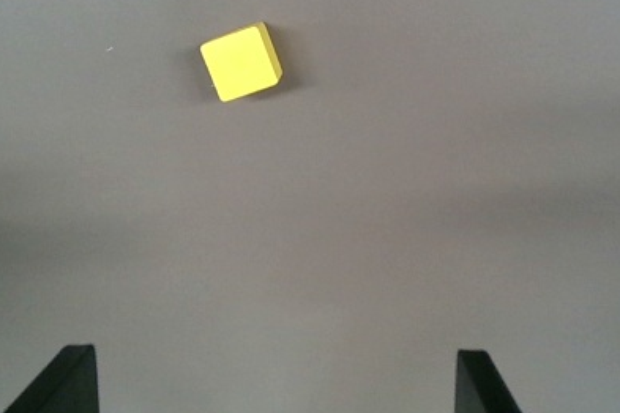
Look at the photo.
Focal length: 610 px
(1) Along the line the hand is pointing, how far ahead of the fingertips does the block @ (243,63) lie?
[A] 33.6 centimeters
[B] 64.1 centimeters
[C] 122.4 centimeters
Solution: [A] 33.6 centimeters
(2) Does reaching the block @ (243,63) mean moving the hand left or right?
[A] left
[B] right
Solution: [A] left
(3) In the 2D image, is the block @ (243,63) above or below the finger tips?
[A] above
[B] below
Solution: [A] above
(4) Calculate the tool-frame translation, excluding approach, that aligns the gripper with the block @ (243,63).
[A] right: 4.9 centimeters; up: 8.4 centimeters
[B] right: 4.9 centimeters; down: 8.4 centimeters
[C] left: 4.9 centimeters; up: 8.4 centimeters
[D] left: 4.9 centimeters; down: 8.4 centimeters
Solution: [C] left: 4.9 centimeters; up: 8.4 centimeters
